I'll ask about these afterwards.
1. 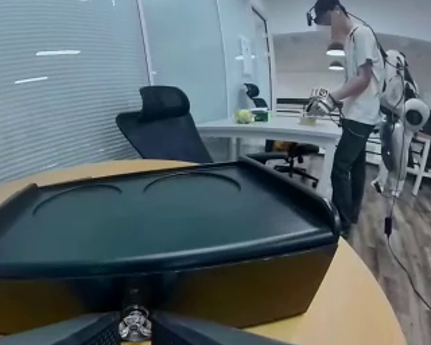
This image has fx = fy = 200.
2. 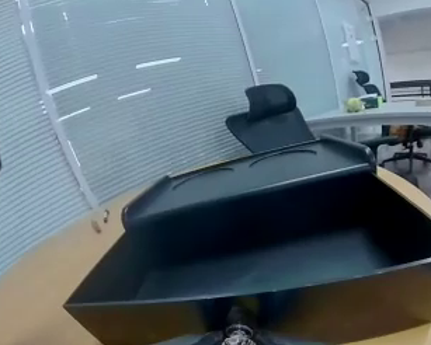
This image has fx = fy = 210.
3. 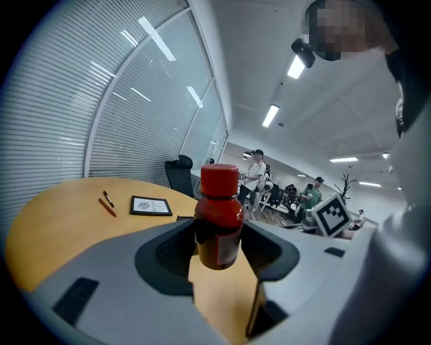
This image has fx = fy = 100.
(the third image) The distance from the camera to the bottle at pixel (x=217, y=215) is 3 in.
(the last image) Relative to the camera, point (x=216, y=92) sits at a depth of 66 in.
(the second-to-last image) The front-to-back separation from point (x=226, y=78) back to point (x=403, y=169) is 22 in.
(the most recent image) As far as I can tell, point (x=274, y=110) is 86 in from the camera.
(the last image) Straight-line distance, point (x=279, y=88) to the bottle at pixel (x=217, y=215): 136 in.
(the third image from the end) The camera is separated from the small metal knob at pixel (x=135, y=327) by 3 in.
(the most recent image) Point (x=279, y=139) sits 150 in from the camera.
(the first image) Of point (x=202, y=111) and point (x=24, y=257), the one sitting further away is point (x=202, y=111).
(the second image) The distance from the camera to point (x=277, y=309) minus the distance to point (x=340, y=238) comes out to -3 in.
